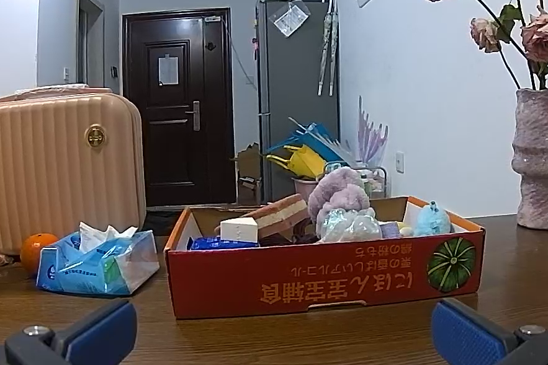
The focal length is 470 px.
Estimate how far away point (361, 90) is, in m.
2.647
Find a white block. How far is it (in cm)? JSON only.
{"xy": [240, 230], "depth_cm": 49.2}
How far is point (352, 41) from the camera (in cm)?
276.0
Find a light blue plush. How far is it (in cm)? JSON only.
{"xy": [432, 219], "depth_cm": 49.7}
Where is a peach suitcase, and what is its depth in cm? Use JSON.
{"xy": [59, 166], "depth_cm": 59.4}
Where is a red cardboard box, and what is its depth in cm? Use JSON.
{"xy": [326, 284], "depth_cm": 43.8}
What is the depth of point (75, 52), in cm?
323.0
